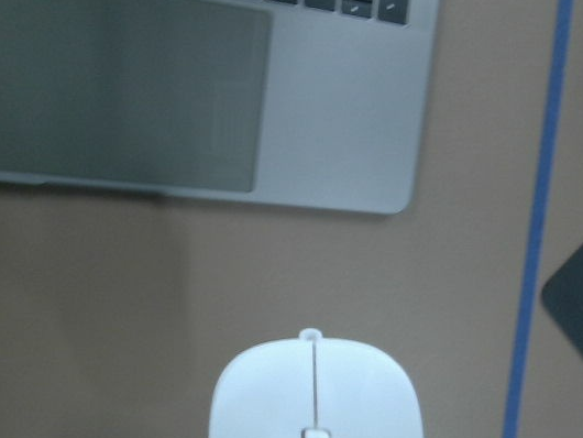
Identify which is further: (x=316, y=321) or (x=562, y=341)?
(x=562, y=341)

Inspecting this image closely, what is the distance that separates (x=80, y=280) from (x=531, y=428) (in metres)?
0.279

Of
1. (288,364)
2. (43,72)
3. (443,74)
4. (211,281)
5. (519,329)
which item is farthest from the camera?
(519,329)

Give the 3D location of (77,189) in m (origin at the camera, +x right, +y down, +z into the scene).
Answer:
(-0.100, -0.014, 0.237)

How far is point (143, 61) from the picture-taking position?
0.233 m

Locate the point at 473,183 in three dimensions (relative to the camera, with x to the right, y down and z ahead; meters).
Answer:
(0.102, -0.020, 0.290)

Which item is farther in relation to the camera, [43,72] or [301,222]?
[301,222]

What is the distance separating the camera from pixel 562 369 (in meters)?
0.318

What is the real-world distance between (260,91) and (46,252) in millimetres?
127

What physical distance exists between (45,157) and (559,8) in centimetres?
28.4

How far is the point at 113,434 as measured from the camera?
25.3 centimetres

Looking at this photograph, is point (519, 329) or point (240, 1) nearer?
point (240, 1)

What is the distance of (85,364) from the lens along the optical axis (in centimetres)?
24.6

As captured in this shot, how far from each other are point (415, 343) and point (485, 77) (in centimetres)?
15.3

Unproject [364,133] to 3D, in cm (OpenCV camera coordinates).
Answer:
(3.7, -4.4, 26.4)

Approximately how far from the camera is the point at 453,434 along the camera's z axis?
0.303 m

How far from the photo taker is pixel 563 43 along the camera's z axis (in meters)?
0.294

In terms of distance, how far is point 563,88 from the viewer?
29.8 centimetres

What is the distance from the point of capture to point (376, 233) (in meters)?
0.278

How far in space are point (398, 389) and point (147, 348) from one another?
15.9cm

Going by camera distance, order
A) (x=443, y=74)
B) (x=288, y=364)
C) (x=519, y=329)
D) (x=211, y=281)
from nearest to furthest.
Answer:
(x=288, y=364), (x=211, y=281), (x=443, y=74), (x=519, y=329)

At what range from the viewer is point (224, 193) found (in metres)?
0.249

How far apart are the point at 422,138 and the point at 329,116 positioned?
57mm
